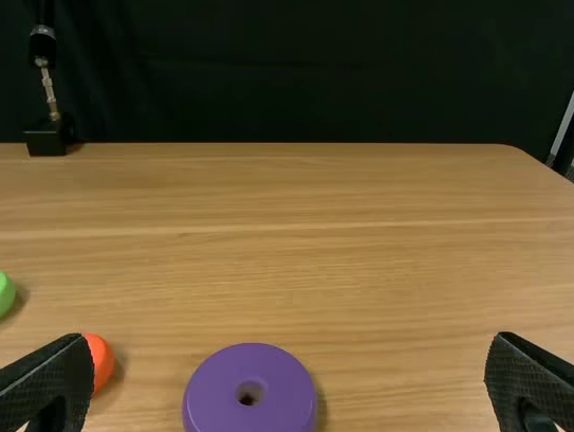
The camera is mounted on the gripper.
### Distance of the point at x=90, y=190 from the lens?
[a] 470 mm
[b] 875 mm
a

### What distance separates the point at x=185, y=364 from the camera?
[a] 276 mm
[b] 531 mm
a

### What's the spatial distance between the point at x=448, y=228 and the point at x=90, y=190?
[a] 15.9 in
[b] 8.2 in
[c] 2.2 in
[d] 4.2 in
a

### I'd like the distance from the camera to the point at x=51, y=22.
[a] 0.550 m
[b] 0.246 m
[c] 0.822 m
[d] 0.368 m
a

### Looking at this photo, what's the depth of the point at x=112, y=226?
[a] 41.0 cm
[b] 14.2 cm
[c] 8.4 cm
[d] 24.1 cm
a

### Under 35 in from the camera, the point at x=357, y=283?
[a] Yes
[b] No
a

